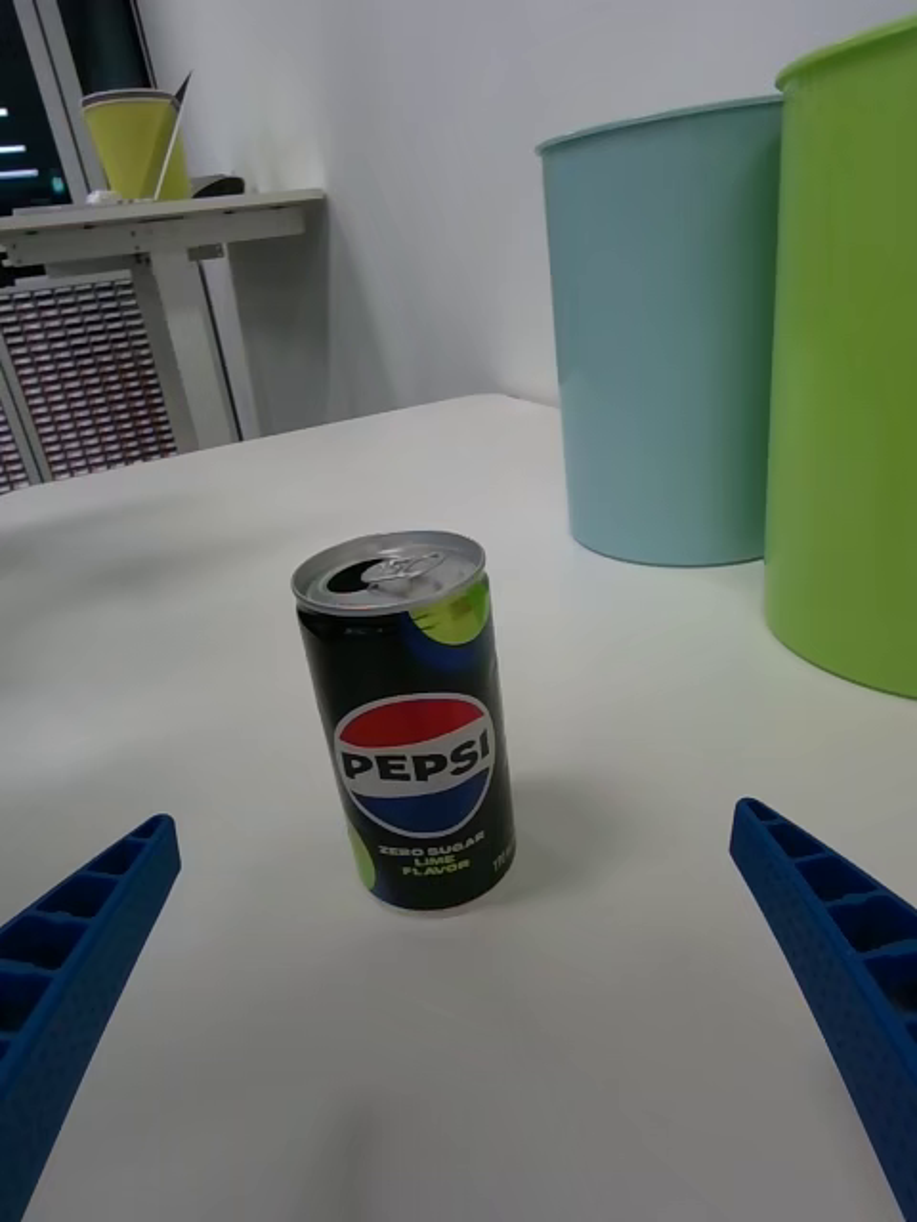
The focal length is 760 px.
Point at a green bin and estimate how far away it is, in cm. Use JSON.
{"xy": [849, 365], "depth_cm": 26.3}
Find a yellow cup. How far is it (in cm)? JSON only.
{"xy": [134, 144], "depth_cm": 156.3}
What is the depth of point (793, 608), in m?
0.321
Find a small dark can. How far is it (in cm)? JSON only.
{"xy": [405, 720], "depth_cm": 19.1}
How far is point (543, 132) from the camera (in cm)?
75.5
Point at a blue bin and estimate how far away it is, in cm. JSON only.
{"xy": [660, 329], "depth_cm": 36.7}
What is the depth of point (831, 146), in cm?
24.4
